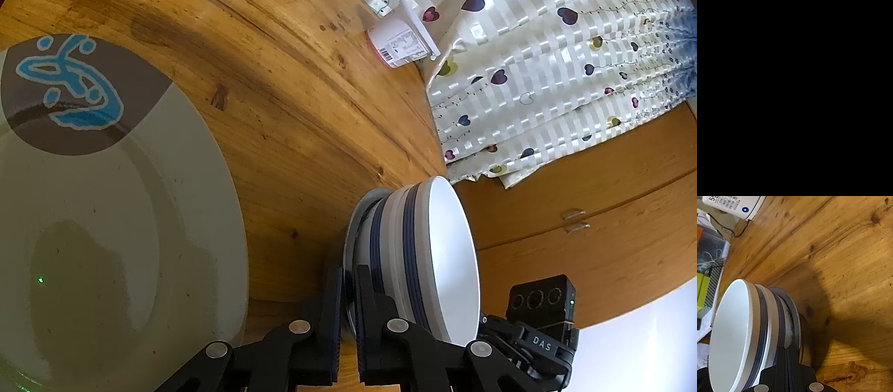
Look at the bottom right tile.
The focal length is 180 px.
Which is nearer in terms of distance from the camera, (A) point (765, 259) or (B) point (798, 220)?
(B) point (798, 220)

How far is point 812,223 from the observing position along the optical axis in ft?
0.77

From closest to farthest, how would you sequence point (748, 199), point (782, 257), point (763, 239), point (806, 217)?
1. point (806, 217)
2. point (782, 257)
3. point (763, 239)
4. point (748, 199)

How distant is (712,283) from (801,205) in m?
0.58

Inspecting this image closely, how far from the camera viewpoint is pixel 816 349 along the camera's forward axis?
0.547ft

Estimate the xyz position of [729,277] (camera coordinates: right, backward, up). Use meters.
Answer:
(-0.202, -0.541, 0.052)

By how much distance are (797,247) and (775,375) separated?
195mm

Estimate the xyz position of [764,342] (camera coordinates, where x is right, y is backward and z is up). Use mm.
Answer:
(-21, -122, -34)

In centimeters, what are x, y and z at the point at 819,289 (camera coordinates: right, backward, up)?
(2.5, -18.9, 0.5)

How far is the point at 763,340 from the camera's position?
4.81 inches

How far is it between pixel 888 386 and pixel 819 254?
15.3 centimetres

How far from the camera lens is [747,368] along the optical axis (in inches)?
4.60

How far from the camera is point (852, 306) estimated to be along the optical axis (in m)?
0.15

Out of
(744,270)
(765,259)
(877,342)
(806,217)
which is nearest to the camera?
(877,342)

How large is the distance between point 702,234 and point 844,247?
85.9cm

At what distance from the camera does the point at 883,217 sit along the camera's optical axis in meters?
0.14

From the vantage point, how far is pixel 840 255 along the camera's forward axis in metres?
0.17

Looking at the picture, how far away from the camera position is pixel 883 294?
126mm

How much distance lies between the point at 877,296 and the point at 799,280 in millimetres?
111

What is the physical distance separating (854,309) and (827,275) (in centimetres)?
5.3

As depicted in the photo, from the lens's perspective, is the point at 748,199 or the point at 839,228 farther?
the point at 748,199

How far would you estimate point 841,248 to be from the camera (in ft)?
0.58

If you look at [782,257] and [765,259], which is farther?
[765,259]
